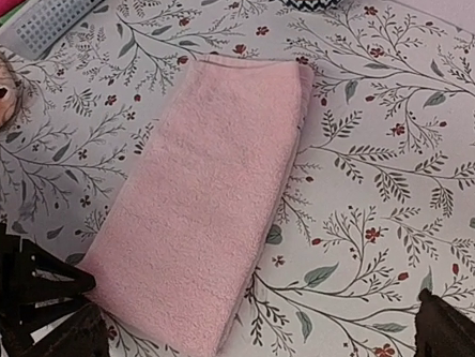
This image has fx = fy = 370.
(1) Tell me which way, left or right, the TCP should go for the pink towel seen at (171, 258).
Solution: left
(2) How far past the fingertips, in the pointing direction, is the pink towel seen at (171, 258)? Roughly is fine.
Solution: ~0.18 metres
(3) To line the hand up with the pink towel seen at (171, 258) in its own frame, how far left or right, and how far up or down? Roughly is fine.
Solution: 0.08 metres left / 0.15 metres down
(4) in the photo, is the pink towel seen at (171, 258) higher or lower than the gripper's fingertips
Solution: higher
